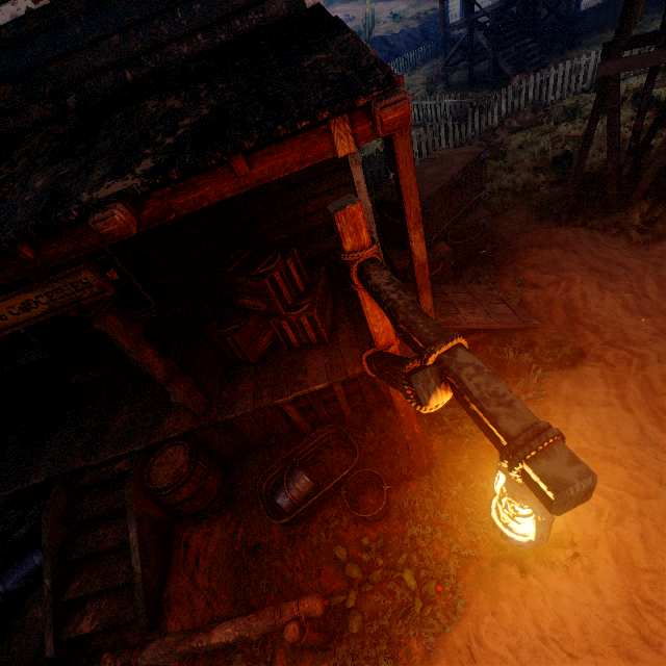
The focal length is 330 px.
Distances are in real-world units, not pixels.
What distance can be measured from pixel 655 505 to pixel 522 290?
2933 millimetres

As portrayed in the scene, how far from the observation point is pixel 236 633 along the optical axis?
107 inches

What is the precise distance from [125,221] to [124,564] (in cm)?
408

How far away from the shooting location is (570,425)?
3885 mm

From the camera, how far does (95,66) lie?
3391 mm

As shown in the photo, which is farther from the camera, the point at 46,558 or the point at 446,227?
the point at 446,227

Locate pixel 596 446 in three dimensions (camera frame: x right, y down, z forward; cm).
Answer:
(290, 125, 366)

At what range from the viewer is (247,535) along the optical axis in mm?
4129

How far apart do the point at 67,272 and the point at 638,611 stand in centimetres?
543

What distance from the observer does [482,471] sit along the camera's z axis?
3824mm

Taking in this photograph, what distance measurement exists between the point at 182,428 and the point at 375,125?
4.02 m

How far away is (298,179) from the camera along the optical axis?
14.4 ft

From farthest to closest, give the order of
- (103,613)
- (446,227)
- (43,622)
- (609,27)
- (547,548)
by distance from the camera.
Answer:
1. (609,27)
2. (446,227)
3. (43,622)
4. (103,613)
5. (547,548)

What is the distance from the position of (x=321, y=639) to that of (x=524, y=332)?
14.2 ft

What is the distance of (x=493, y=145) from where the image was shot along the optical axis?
33.2 ft

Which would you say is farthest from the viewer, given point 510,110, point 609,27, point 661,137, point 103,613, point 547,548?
point 609,27

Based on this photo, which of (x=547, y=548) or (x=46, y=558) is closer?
(x=547, y=548)

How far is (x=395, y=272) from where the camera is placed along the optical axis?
5.83m

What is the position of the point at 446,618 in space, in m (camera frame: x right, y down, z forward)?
(1.04, 2.60, 3.04)

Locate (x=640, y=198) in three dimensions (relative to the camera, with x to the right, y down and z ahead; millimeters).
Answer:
(5407, -2370, 5855)

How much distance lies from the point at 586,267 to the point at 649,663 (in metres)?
4.67

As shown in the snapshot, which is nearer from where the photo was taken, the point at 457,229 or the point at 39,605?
the point at 39,605

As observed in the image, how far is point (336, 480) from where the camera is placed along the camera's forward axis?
3869 mm
